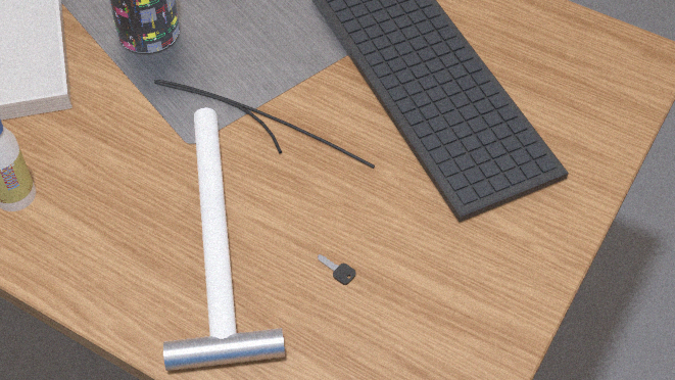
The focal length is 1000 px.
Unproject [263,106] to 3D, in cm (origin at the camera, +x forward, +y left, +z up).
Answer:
(111.3, 8.2, 9.3)

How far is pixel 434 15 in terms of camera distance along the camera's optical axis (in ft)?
3.849

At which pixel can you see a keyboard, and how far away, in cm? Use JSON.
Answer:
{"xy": [438, 91], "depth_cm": 110.6}

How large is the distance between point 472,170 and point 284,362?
11.22 inches

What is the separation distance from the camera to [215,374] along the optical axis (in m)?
0.926

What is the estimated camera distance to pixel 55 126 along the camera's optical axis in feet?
3.587

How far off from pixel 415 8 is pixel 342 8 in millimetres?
86

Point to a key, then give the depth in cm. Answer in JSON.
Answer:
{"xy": [339, 271], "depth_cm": 98.8}

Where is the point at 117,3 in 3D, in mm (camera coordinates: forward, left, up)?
(1094, 243, 206)

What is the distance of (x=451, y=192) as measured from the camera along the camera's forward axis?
1.031 m

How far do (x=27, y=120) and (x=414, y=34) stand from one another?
44.9 centimetres

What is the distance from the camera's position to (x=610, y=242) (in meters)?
2.001

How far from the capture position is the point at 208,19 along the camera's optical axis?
3.899 feet

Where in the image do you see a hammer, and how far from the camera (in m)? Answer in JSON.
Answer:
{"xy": [218, 273], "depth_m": 0.958}

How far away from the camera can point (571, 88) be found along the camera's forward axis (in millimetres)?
1135

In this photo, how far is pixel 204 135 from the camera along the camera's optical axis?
105.5cm
